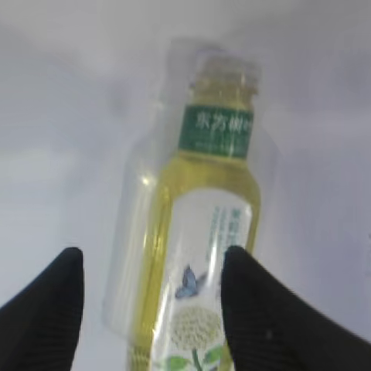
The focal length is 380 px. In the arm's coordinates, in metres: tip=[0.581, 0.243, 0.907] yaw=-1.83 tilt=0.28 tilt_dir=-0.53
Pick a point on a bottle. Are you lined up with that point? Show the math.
Bottle: at (208, 231)
Where the gripper would land: (135, 199)
Error right in the image ≈ 0.036 m
Error up in the image ≈ -0.007 m
Image right, in the arm's axes = (cos(yaw), sin(yaw)) = (cos(-1.83), sin(-1.83)) = (-0.256, -0.967)
Image up, in the arm's axes = (-sin(yaw), cos(yaw)) = (0.967, -0.256)
Move = error right × image right + error up × image up = 0.036 × (-0.256, -0.967) + (-0.007) × (0.967, -0.256) = (-0.016, -0.033) m
Target = tip + move = (0.581, 0.243) + (-0.016, -0.033) = (0.565, 0.210) m
Distance to move = √((-0.016)² + (-0.033)²) = 0.037 m
Lined up (within 0.02 m)? 0.037 ≥ 0.02, so no
